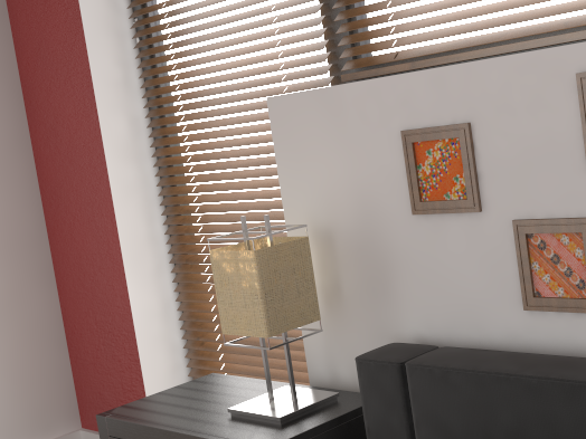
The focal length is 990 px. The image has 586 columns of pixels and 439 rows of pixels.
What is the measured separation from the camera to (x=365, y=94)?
2.38 metres

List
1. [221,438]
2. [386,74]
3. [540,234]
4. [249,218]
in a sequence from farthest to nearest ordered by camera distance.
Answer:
[249,218] > [386,74] > [221,438] > [540,234]

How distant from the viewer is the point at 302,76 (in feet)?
9.60

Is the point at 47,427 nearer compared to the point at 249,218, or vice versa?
the point at 249,218

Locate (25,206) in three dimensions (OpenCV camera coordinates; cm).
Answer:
(-101, -5, 382)

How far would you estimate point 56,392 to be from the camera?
3884mm

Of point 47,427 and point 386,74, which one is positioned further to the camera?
point 47,427

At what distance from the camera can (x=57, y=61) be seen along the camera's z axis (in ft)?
11.8

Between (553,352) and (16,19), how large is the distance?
2.51 meters

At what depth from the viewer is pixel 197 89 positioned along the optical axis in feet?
11.2

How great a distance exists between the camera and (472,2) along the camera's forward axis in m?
2.43

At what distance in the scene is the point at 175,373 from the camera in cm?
364

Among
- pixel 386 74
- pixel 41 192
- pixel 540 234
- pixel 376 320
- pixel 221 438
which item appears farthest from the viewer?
pixel 41 192

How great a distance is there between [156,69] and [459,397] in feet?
6.10

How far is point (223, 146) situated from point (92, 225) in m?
0.66

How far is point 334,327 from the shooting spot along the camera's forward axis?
261 cm

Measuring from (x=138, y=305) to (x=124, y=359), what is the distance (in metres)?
0.22

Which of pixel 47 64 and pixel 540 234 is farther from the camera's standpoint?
pixel 47 64

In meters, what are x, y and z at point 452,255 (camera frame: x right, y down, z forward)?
(0.37, 0.08, 2.27)

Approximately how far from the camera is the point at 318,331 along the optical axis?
245 centimetres

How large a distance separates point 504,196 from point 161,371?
184 centimetres

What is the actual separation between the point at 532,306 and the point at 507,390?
0.73 ft

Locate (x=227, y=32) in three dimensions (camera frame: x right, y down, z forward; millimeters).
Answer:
(-205, -589, 3148)
